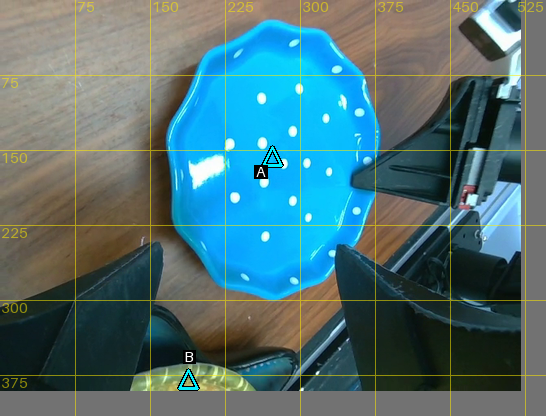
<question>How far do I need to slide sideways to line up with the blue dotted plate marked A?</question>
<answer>Right 1.4cm.</answer>
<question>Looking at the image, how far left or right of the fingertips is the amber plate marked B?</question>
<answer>Left 3.6cm.</answer>
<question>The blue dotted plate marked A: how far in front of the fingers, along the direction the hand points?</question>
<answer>~10.0cm.</answer>
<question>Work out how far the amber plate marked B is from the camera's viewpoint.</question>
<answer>~18.0cm.</answer>
